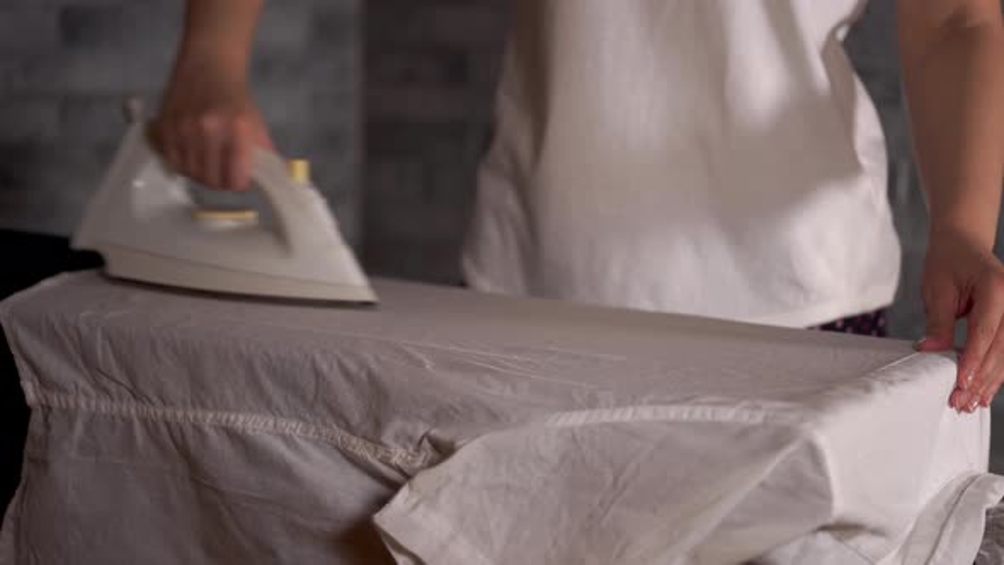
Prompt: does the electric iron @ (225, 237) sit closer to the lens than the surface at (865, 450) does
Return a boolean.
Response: False

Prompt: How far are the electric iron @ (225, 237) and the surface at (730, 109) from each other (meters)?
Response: Approx. 0.499 m.

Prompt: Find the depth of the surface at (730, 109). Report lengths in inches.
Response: Approx. 79.6 in.

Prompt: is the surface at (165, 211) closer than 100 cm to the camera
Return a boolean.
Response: False

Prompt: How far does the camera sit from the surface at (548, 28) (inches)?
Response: Approx. 80.5 in.

